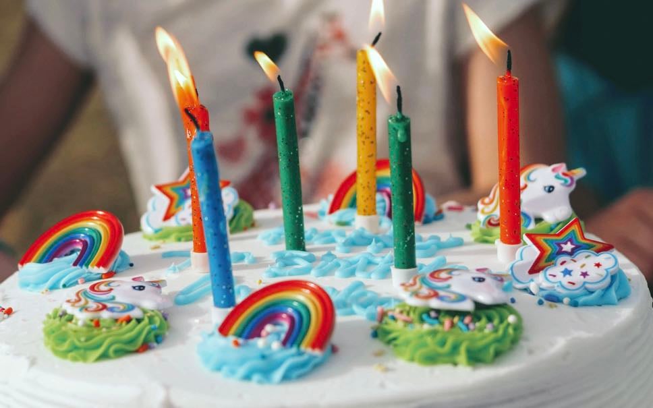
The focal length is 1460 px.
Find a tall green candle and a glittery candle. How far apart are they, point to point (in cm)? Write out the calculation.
Tall green candle: at (401, 188), depth ~ 51.5 cm
Glittery candle: at (508, 156), depth ~ 53.9 cm
Gap across the image ~ 4.3 cm
Depth gap = 53.9 - 51.5 = 2.4 cm
Distance = sqrt(gap across the image**2 + depth gap**2) = sqrt(4.3**2 + 2.4**2) = 4.9 cm
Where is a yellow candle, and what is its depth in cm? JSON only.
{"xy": [365, 135], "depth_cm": 59.0}
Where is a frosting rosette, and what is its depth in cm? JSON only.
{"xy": [450, 333], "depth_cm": 48.0}
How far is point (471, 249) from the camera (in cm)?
57.9
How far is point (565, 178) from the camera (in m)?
0.582
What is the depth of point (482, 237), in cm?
58.7
